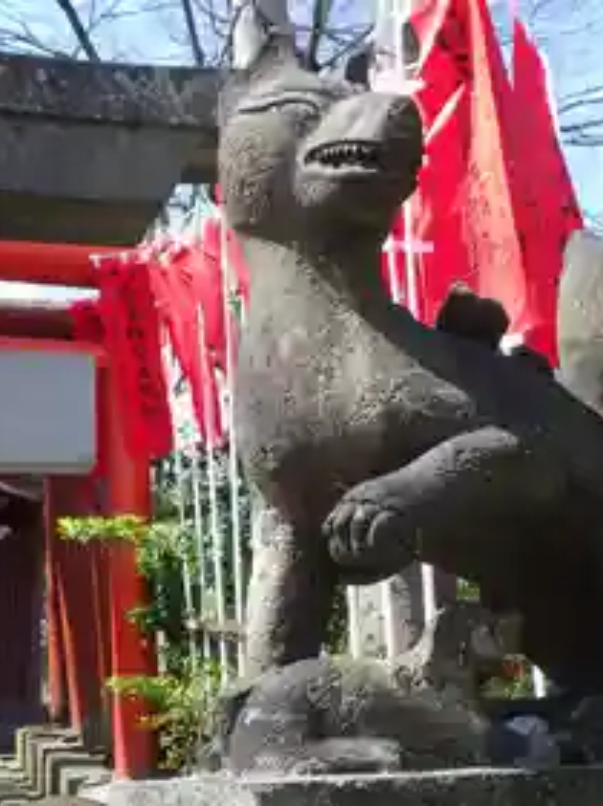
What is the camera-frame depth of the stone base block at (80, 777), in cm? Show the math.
Opposite edges: (58, 780), (110, 776)
Physical size across the line of sight ≈ 33.0 cm
Size in the image = √((110 - 58)² + (780 - 776)²) = 52 px
Focal length ≈ 1250 px
Distance = focal length × physical size / size in the image = 1250 × 33.0 / 52 = 793.3 cm
